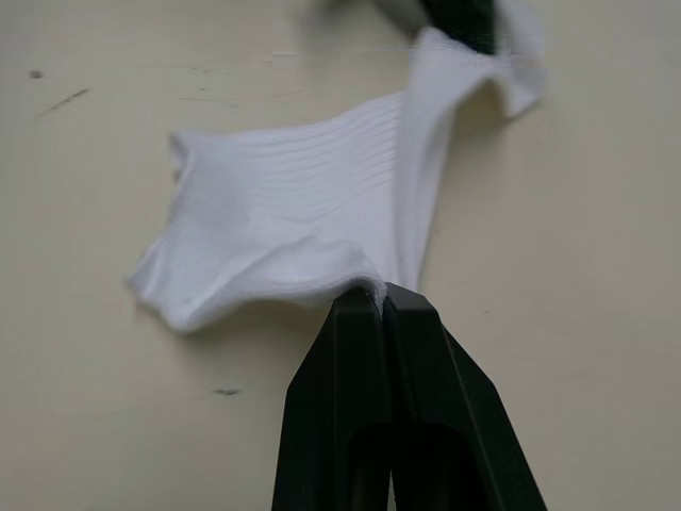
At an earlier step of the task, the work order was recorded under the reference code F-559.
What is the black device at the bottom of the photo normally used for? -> It is normally used for grasping and holding objects.
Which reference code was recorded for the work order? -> The reference code recorded for the work order was F-559.
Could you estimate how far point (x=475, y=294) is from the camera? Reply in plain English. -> In camera coordinates, point (x=475, y=294) has a depth of 0.125 meters.
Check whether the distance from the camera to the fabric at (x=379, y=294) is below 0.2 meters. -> Yep.
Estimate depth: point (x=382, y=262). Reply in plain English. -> Point (x=382, y=262) has a depth from the camera of 0.115 meters.
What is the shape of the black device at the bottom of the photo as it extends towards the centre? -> It tapers to a narrow, blunt tip.
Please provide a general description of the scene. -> A piece of white, partly ribbed fabric lies folded and creased on a pale surface with a few dark marks. Black gripper jaws at the bottom pinch its edge, while another dark, blurred object meets the fabric near the top.
